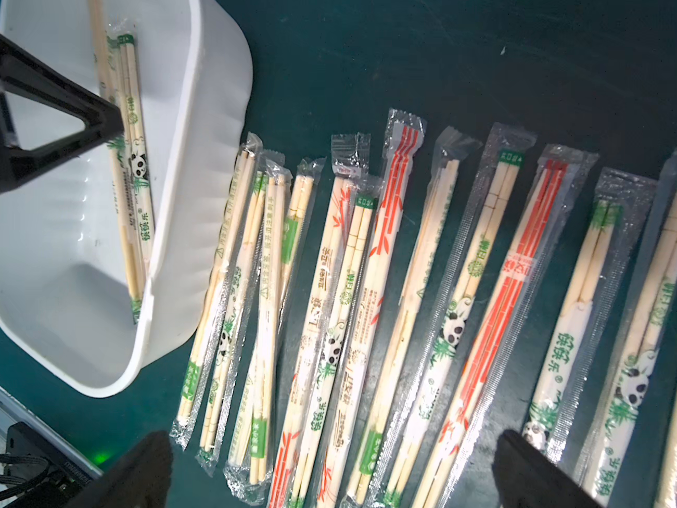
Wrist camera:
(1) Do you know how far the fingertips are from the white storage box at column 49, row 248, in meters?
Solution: 0.294 meters away.
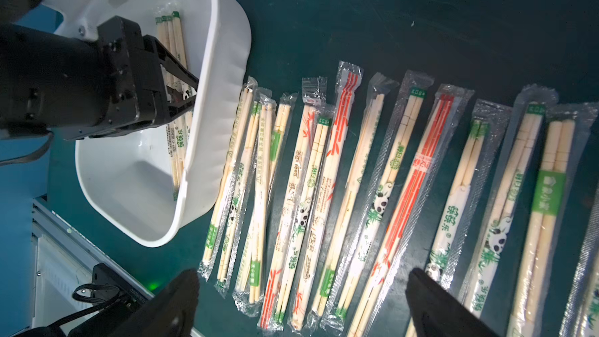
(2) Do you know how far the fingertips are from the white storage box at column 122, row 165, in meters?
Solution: 0.291 meters away.
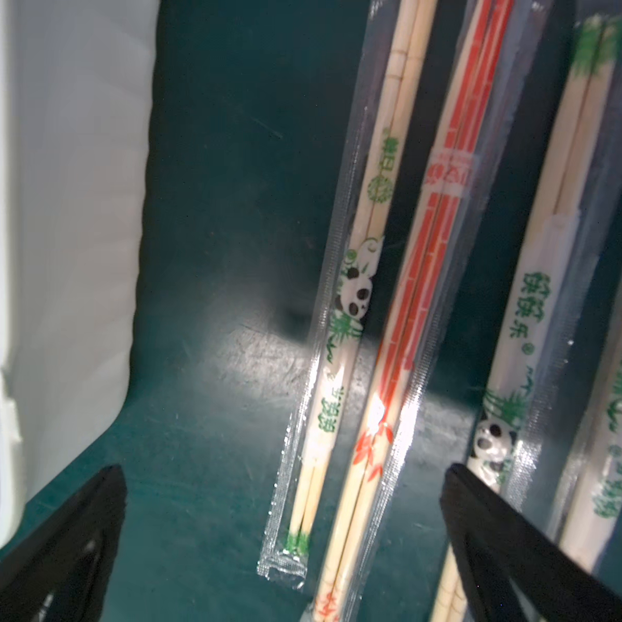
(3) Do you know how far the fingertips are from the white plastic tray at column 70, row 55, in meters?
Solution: 0.121 meters away.
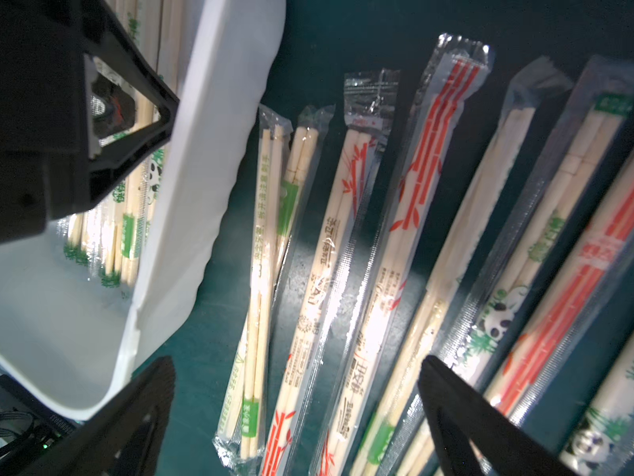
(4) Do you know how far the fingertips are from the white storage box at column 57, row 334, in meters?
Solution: 0.155 meters away.
